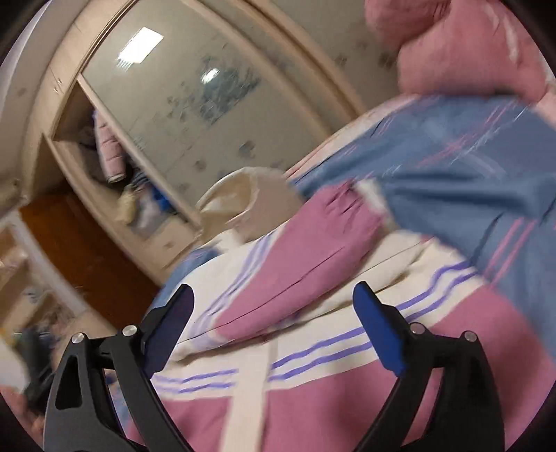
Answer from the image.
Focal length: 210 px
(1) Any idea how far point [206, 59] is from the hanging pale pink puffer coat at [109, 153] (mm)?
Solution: around 775 mm
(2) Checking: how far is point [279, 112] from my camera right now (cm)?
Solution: around 85 cm
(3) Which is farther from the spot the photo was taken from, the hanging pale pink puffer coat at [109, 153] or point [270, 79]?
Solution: the hanging pale pink puffer coat at [109, 153]
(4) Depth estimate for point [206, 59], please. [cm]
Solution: around 72 cm
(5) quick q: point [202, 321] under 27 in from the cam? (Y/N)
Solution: Y
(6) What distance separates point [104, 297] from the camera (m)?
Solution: around 1.41 m
